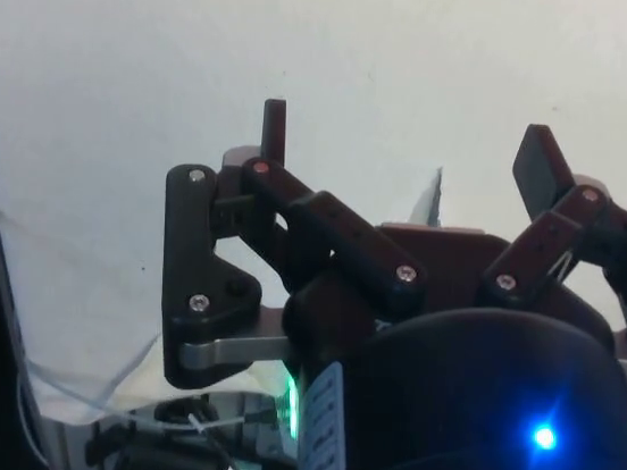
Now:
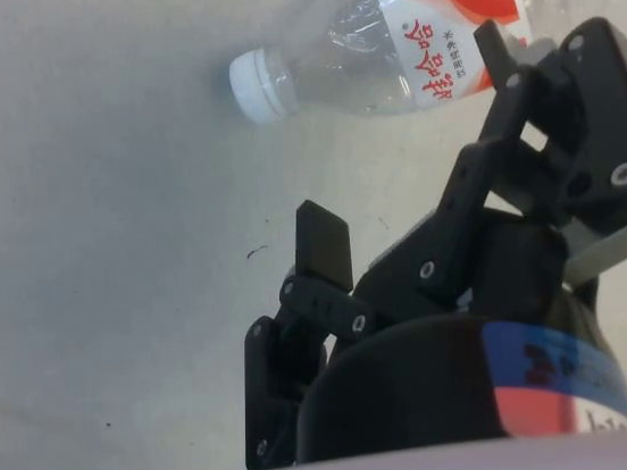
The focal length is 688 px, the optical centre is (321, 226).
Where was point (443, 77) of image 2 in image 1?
out of view
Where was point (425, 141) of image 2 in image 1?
[404, 7]
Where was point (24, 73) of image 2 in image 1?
out of view
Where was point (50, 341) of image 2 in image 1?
[107, 181]
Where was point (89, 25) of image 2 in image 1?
out of view
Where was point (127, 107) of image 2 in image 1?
out of view
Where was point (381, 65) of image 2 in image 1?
out of view
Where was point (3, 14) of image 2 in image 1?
out of view
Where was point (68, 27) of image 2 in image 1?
out of view
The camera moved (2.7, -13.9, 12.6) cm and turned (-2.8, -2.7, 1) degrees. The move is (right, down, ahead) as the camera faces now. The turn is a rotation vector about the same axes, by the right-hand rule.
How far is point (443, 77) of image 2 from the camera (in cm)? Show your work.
In image 1: out of view, so can't triangulate
Estimated depth ≈ 27.3 cm
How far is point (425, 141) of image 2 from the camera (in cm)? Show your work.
In image 1: (404, 7)
Lens distortion: small
Corrected for the turn = (404, 7) rotated by (2.8, 2.7, -1) degrees = (435, -34)
Disparity in y = -34 - 141 = -175 px
Pixels from centre = -34 - 226 = -260 px
Depth = (focal length * move down - pixels from centre * move ahead) / disparity = (688 * (-13.9) - (-260) * 12.6) / (-175) = (-9563.2 - (-3276)) / (-175) = -6287.2 / (-175) = 35.9 cm
